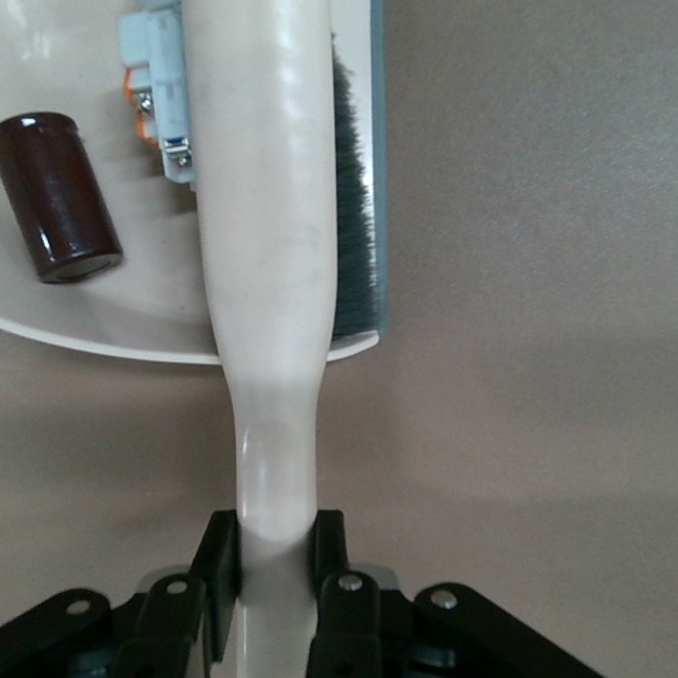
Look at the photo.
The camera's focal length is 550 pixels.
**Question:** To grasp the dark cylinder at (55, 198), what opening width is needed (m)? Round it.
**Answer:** 0.03

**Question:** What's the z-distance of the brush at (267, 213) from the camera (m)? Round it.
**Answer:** 0.14

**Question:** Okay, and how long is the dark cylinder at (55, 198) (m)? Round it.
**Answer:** 0.05

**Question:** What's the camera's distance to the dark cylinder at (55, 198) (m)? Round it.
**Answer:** 0.18

